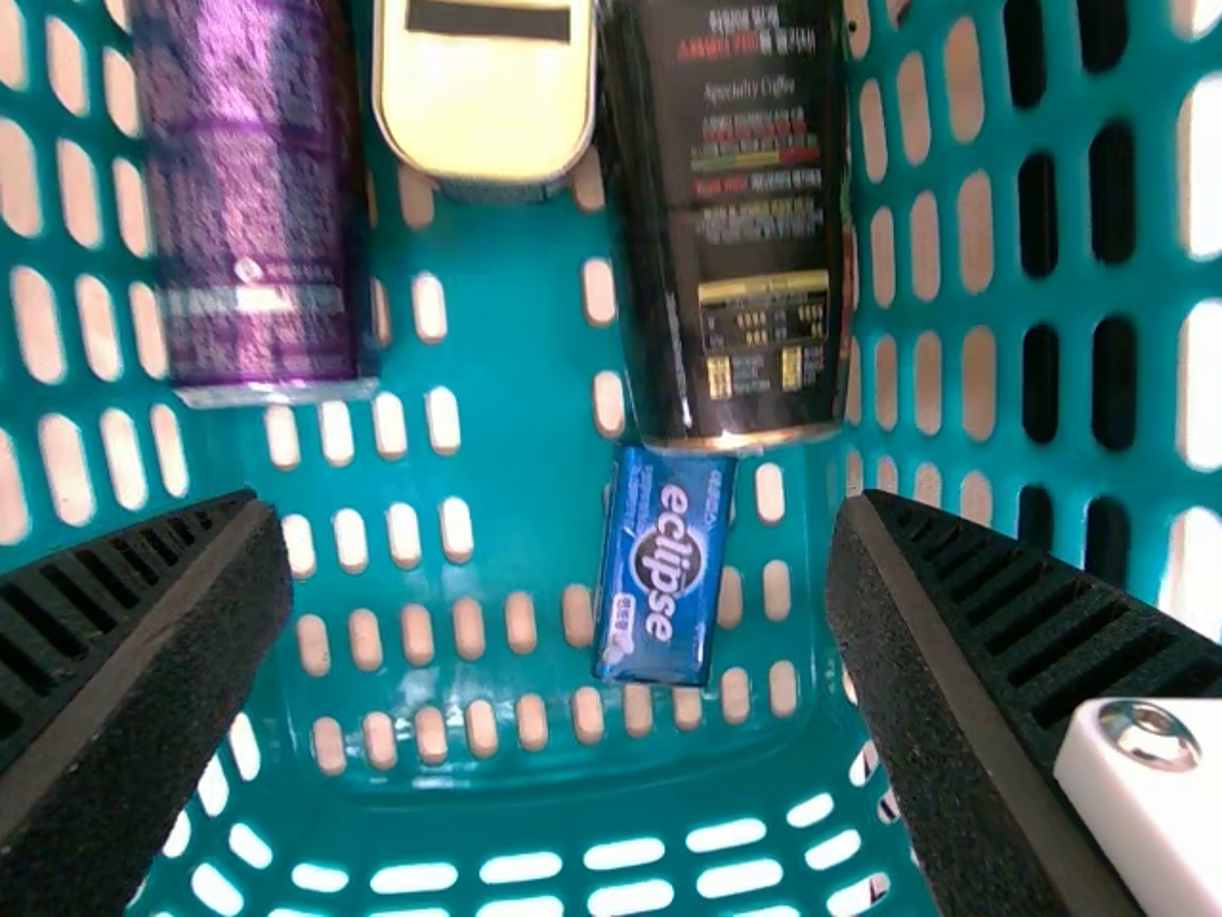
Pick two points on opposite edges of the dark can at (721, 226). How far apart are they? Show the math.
Actual span: about 5.8 cm
Edges: (619, 226), (842, 226)
Span in the image = 842 - 619 = 223 px
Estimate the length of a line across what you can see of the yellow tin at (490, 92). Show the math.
Actual span: about 5.8 cm
Edges: (373, 92), (594, 92)
Span in the image = 594 - 373 = 221 px
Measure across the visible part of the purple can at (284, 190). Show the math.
Actual span: about 5.3 cm
Edges: (151, 200), (362, 185)
Span in the image = sqrt((362 - 151)^2 + (200 - 185)^2) = 212 px
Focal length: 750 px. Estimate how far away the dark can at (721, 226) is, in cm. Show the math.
Distance from the camera = focal length * actual span / span in the image = 750 * 5.8 / 223 = 19.5 cm
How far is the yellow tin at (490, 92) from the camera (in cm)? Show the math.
Distance from the camera = focal length * actual span / span in the image = 750 * 5.8 / 221 = 19.7 cm
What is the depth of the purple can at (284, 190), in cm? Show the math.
Distance from the camera = focal length * actual span / span in the image = 750 * 5.3 / 212 = 18.8 cm
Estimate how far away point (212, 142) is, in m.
0.184
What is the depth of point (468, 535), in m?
0.257
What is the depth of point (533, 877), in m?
0.236
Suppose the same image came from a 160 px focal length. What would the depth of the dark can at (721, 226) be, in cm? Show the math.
Distance from the camera = focal length * actual span / span in the image = 160 * 5.8 / 223 = 4.2 cm
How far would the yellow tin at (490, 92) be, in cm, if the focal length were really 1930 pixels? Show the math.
Distance from the camera = focal length * actual span / span in the image = 1930 * 5.8 / 221 = 50.7 cm
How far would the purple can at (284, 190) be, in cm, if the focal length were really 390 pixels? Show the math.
Distance from the camera = focal length * actual span / span in the image = 390 * 5.3 / 212 = 9.8 cm
